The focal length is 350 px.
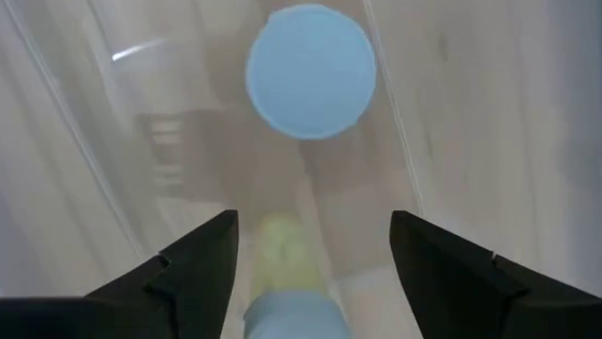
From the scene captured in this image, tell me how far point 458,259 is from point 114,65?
0.417ft

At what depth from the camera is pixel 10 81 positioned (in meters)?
0.122

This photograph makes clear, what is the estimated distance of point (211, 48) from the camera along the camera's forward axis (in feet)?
0.423

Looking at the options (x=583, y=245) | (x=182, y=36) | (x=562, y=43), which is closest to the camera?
(x=182, y=36)

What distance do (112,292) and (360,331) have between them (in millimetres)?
140

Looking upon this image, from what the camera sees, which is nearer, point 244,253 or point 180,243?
point 180,243

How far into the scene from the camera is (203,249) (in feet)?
0.248

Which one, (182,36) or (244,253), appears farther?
(244,253)

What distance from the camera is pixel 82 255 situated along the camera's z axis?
0.142 m

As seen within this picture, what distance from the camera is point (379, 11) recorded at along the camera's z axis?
13.4 centimetres

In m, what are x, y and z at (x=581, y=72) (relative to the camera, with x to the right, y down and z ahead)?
(0.118, -0.041, 0.151)

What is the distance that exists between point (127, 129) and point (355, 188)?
0.311 feet

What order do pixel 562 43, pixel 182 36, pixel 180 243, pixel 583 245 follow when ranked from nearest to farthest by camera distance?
1. pixel 180 243
2. pixel 182 36
3. pixel 562 43
4. pixel 583 245

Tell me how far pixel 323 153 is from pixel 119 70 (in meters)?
0.084

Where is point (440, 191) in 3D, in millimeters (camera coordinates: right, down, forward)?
(61, 9, 156)

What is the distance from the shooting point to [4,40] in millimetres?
119

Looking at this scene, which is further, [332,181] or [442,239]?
[332,181]

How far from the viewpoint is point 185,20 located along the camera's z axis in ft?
0.411

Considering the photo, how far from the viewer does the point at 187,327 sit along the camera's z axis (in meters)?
0.065

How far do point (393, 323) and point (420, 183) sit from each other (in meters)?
0.070

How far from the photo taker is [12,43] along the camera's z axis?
0.119 m

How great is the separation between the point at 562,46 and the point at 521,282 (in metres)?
0.127

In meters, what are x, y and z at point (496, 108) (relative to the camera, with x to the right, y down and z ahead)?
(0.082, -0.026, 0.150)
